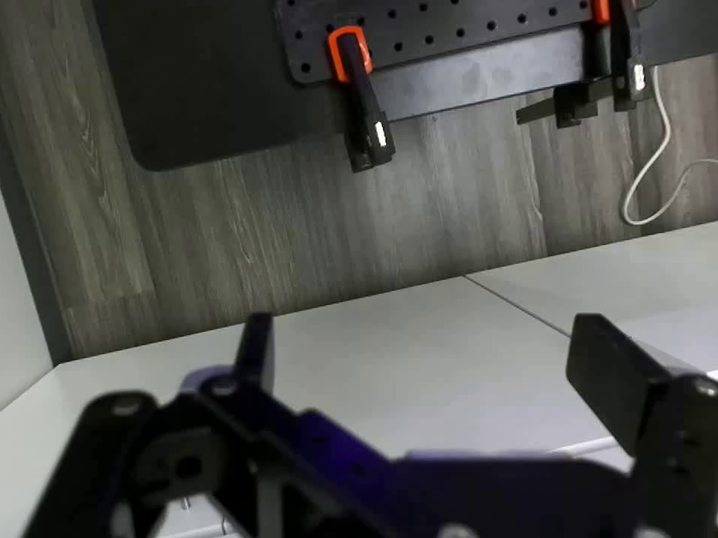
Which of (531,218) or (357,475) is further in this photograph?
(531,218)

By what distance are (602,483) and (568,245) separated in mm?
1337

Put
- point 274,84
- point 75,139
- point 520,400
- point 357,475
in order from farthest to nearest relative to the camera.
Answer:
point 75,139
point 520,400
point 274,84
point 357,475

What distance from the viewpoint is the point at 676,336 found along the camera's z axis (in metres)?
0.627

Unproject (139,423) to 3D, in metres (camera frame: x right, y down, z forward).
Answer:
(-0.041, 0.029, 0.099)

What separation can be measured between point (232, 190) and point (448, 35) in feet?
2.808

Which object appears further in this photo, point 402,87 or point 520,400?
point 520,400

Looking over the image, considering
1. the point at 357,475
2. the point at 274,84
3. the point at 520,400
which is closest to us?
the point at 357,475

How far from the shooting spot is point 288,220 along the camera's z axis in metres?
1.252

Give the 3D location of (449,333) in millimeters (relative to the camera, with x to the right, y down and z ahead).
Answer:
(139, 101, 870)

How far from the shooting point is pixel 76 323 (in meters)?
1.237

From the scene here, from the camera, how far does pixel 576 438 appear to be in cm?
51.8

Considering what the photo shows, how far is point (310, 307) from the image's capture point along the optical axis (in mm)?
1291

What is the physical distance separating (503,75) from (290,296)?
2.908ft

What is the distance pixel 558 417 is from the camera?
0.556m

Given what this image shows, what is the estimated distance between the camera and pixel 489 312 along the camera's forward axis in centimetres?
93.6

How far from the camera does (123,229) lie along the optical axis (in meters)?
1.215

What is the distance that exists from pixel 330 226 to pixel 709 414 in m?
1.172

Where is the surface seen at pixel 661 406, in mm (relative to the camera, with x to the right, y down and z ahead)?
(56, 26, 107)

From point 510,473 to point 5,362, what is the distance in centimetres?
113.2

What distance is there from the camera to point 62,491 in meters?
0.082

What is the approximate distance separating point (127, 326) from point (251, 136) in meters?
0.935

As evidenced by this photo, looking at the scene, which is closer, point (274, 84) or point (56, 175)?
point (274, 84)
